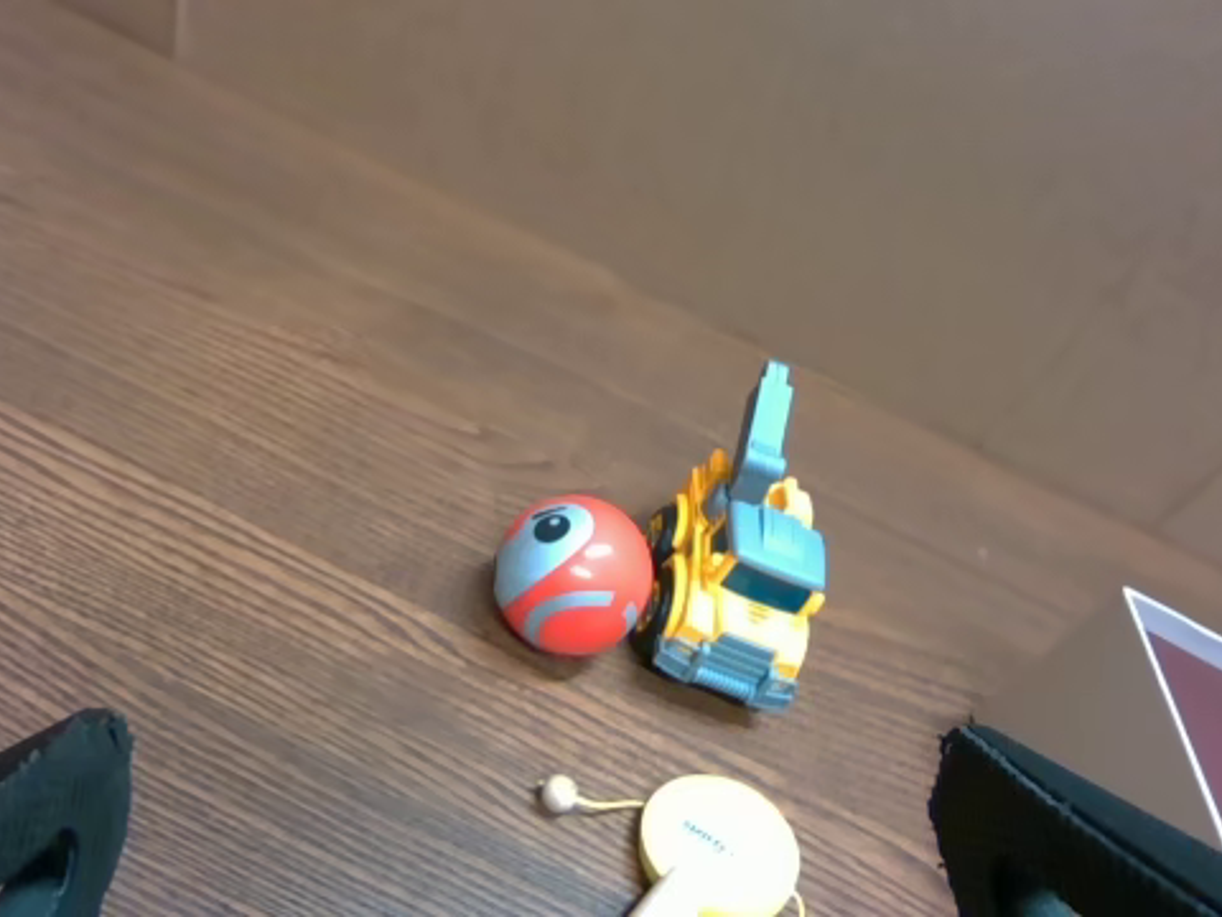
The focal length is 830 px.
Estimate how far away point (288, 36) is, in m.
0.573
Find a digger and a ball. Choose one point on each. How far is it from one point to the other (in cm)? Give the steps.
Digger: at (734, 543), depth ≈ 30.3 cm
Ball: at (571, 559), depth ≈ 28.2 cm
Offset in the image plane ≈ 6.1 cm
Depth offset = 30.3 − 28.2 = 2.1 cm
Distance = √(offset in the image plane² + depth offset²) = √(6.1² + 2.1²) = 6.5 cm
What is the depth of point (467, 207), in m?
0.597
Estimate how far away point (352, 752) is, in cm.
25.7
